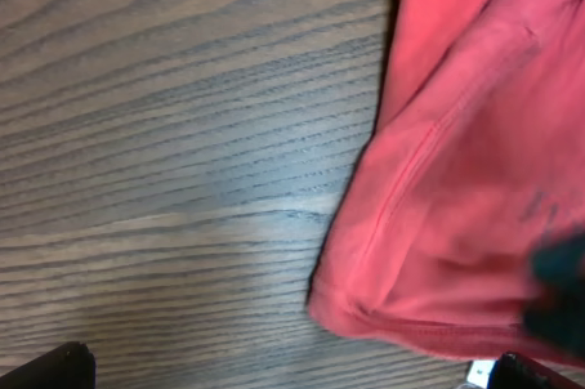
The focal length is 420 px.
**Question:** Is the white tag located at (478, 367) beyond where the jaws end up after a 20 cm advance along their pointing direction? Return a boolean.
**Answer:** False

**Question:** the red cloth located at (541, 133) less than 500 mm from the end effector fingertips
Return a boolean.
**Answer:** True

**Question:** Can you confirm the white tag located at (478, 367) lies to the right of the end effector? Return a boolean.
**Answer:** True

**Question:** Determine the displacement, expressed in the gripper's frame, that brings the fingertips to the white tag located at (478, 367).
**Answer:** 9.7 cm right, 9.5 cm down, 9.3 cm forward

